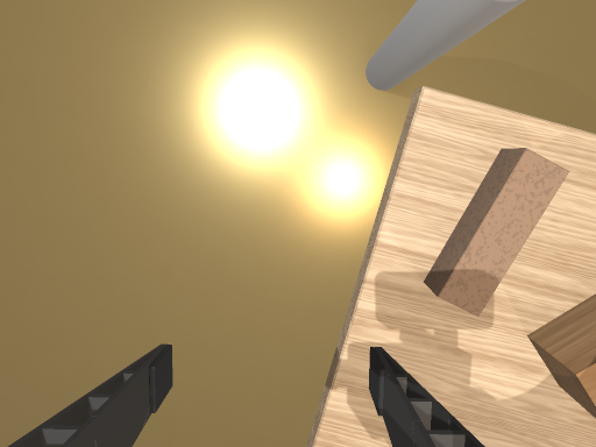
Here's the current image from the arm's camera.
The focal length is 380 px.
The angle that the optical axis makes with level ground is 79 deg.
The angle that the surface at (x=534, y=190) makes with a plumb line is 90 deg.
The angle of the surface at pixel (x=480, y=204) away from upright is 0 deg.
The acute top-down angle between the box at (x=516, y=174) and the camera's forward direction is 28 deg.
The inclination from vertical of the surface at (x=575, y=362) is 0 deg.
